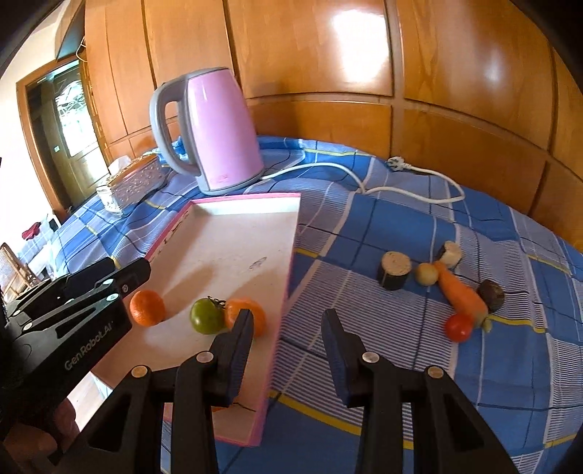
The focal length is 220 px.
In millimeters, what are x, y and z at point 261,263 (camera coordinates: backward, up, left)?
(-259, -10, 29)

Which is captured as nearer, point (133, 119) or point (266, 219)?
point (266, 219)

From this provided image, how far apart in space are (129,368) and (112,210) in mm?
451

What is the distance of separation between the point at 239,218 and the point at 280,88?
35.4cm

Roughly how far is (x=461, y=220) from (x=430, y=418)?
1.186 feet

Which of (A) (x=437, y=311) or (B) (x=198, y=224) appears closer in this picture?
(A) (x=437, y=311)

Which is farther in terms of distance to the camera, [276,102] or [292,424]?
[276,102]

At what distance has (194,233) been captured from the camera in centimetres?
32.1

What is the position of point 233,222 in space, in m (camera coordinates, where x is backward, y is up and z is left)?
(-0.327, 0.049, 0.079)

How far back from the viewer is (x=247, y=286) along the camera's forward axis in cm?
23.7

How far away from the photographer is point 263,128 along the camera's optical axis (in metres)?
0.522

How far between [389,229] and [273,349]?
0.748 ft

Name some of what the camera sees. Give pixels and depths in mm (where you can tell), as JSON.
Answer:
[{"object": "green tomato", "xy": [206, 315], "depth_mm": 184}, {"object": "carrot", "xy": [461, 293], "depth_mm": 179}, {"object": "white cord", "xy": [400, 190]}, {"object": "pink-rimmed tray", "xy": [287, 269], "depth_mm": 209}, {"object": "red tomato", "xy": [458, 327], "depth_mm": 158}]

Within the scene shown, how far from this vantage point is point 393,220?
0.955 feet

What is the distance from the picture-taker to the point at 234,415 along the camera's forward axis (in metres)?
0.139

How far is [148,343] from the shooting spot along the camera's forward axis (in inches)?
7.51

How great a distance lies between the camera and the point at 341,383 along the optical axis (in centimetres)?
7.2

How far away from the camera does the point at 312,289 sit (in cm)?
23.0
